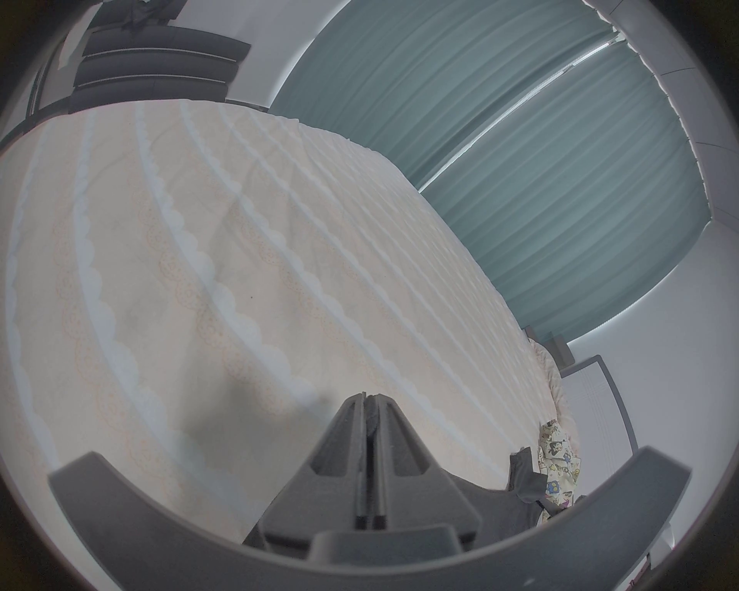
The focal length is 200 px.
**Question:** Between the spot at pixel (470,221) and the spot at pixel (205,246), what's closest to the camera?
**Answer:** The spot at pixel (205,246).

**Question:** What distance separates the spot at pixel (400,276) from the camera? (Unit: cm)
**Answer:** 31.6 cm.

**Question:** Range to the spot at pixel (479,167)? (Unit: cm)
**Answer:** 107.8 cm.

**Question:** What's the z-distance of the spot at pixel (233,152) from the camera? (Unit: cm)
**Answer:** 20.3 cm.

**Question:** For this image, determine the depth of the spot at pixel (432,442). (Unit: cm)
**Answer:** 17.6 cm.

**Question:** How far away from the viewer does the spot at pixel (393,393) sit? (Unit: cm)
**Answer:** 18.0 cm.

**Question:** Estimate the distance that separates the spot at pixel (233,152) and the spot at pixel (479,167). (Unit: cm)
**Answer:** 142.1 cm.

